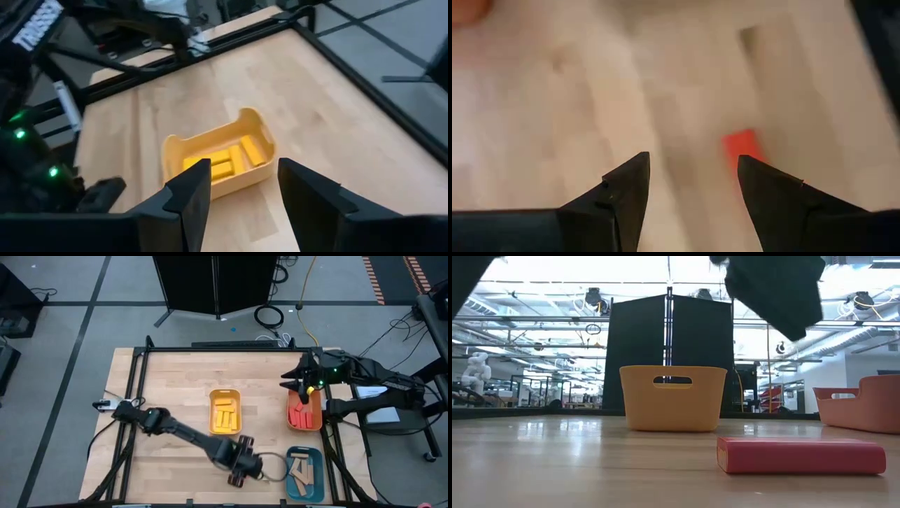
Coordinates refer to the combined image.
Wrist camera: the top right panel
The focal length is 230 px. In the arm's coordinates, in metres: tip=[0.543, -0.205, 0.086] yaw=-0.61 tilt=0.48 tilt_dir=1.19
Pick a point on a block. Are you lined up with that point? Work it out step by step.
Block: pixel (743, 146)
Spot straight below the gripper: (702, 163)
Offset right in the picture ≈ 0.034 m
Offset up in the picture ≈ 0.013 m
Picture right, in the arm's axes = (cos(yaw), sin(yaw)) = (cos(-0.61), sin(-0.61)) = (0.820, -0.573)
Picture up, in the arm's axes = (-sin(yaw), cos(yaw)) = (0.573, 0.820)
Move = offset right × picture right + offset up × picture up = 0.034 × (0.820, -0.573) + 0.013 × (0.573, 0.820) = (0.035, -0.009) m
New position = tip + move = (0.543, -0.205) + (0.035, -0.009) = (0.578, -0.214) m
Length of the move = √(0.035² + (-0.009)²) = 0.036 m
Lined up (within 0.02 m)? 0.036 ≥ 0.02, so no
